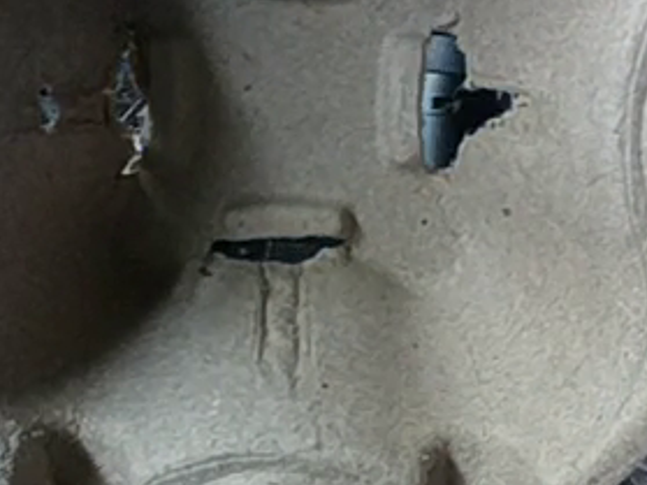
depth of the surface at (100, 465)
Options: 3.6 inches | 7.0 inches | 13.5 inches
3.6 inches
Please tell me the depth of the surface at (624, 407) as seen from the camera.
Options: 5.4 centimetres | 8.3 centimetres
8.3 centimetres
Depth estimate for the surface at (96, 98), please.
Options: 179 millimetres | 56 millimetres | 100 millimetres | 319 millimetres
100 millimetres
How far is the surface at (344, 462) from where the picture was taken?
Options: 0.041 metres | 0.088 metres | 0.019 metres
0.088 metres
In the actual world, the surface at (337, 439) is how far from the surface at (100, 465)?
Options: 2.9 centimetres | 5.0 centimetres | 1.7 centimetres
2.9 centimetres
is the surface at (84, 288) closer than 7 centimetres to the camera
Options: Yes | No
No
